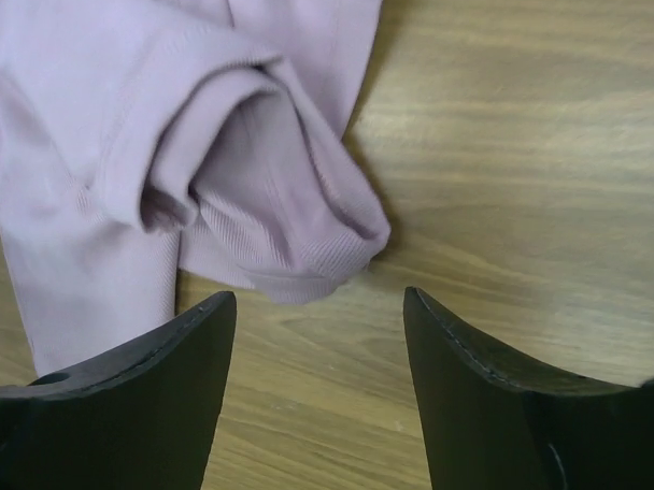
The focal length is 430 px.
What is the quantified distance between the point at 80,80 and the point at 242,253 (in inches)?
4.04

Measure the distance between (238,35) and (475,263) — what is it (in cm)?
13.9

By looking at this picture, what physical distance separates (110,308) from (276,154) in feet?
0.514

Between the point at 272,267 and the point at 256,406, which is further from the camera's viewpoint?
the point at 256,406

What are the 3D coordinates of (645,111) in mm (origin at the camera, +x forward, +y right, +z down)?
(159, 122, -51)

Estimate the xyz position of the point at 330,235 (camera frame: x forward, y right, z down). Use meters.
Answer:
(0.188, 0.002, -0.004)

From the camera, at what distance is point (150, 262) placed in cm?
24.9

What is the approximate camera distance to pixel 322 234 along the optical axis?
0.189m

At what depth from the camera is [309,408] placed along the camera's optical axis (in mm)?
233

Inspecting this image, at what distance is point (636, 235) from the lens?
0.167 meters

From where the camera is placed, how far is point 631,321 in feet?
0.568

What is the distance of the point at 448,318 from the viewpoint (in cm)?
11.0

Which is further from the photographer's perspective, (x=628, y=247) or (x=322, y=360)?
(x=322, y=360)

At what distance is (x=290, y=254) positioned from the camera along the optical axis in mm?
192

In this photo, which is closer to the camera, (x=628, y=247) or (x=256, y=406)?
(x=628, y=247)

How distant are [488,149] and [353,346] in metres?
0.114

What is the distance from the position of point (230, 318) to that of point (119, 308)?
0.517 ft

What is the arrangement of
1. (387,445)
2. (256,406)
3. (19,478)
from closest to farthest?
(19,478)
(387,445)
(256,406)

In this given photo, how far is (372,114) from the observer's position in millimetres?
194

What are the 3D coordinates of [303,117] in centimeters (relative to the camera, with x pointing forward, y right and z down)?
(18.7, -1.0, -5.6)

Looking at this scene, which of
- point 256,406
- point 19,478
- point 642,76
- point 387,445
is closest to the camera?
point 19,478

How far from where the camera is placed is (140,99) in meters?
0.171
